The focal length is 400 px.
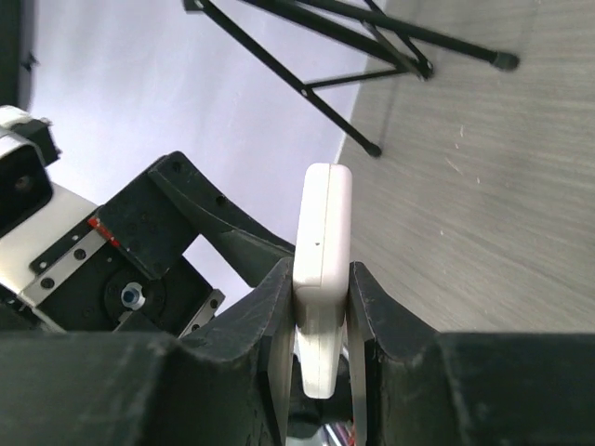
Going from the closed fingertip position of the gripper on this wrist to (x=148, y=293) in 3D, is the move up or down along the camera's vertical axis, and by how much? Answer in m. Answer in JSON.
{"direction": "down", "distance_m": 0.023}

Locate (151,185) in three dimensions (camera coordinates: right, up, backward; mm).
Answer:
(-82, 21, -233)

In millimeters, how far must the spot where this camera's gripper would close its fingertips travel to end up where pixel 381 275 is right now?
409

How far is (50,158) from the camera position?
0.699ft

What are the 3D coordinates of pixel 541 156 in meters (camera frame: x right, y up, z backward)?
(0.229, 0.062, -0.358)

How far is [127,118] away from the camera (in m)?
0.614

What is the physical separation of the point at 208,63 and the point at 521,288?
21.07 inches

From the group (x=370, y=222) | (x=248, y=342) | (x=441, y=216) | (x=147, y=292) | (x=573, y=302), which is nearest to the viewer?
(x=248, y=342)

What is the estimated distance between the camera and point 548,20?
370 mm

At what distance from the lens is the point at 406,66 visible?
1.556 feet

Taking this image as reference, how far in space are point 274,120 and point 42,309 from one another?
0.549 meters

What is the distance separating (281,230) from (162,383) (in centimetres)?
73.7

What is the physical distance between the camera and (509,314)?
366 mm

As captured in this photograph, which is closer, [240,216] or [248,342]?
[248,342]

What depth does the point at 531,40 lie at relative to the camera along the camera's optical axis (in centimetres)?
38.5

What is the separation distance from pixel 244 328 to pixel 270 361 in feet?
0.038

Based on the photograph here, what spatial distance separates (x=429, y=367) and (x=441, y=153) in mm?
471

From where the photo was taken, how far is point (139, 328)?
0.744 ft

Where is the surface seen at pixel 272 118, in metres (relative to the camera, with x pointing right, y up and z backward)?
(-0.041, 0.180, -0.698)

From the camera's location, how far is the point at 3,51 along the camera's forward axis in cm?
39.6

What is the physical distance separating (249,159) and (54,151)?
1.638 feet

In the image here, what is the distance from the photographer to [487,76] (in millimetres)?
426

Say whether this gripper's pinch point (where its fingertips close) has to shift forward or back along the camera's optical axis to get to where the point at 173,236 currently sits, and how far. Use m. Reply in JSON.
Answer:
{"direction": "forward", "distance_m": 0.088}

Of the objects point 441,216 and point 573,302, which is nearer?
point 573,302

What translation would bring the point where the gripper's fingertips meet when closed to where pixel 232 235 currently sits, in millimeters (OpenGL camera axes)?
(-46, 10, -86)

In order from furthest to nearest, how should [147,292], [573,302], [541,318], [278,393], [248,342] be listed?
[541,318] → [573,302] → [147,292] → [278,393] → [248,342]

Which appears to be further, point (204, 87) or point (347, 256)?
point (204, 87)
